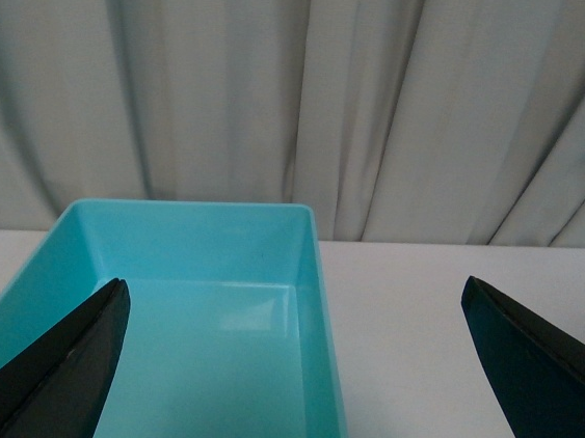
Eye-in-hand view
Question: With respect to the gripper, is the teal bin near (320, 335) located on the left or on the right?
Answer: right

Question: Estimate how much forward motion is left before the fingertips draw level with the teal bin near (320, 335). Round it.
Answer: 12 cm

Question: Figure out if the end effector must move up or down in its own image frame to point at the teal bin near (320, 335).
Answer: down

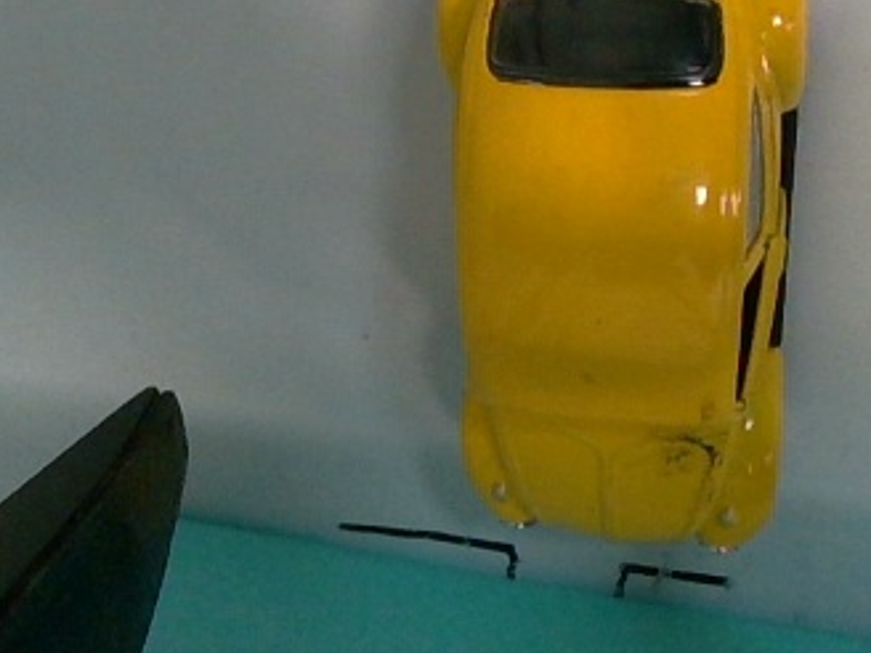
Question: Estimate how much forward motion is left before the fingertips draw level with the yellow beetle toy near (630, 189). Round it.
Answer: 2 cm

Question: Figure out if the end effector must move up or down in its own image frame to point at the yellow beetle toy near (630, 189).
Answer: up

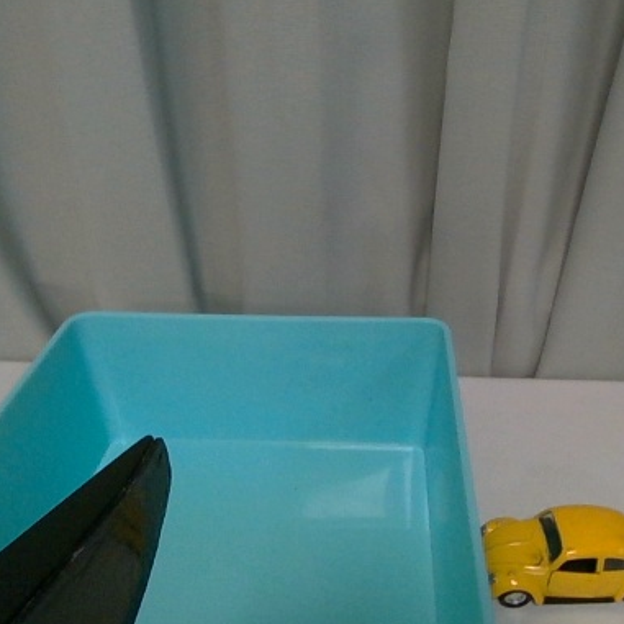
Question: Estimate how much forward motion is left before the fingertips draw level with the empty turquoise bin near (454, 461). Round it.
Answer: 16 cm

Question: Figure out if the end effector must move up or down in its own image frame to point at the empty turquoise bin near (454, 461).
Answer: down

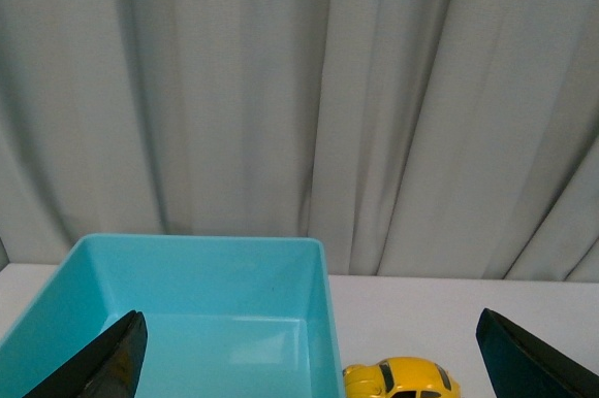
Question: Estimate how much forward motion is left before the fingertips draw level with the yellow beetle toy near (403, 390). Round it.
Answer: 15 cm

Question: Figure out if the end effector must move up or down in its own image frame to point at the yellow beetle toy near (403, 390).
Answer: down

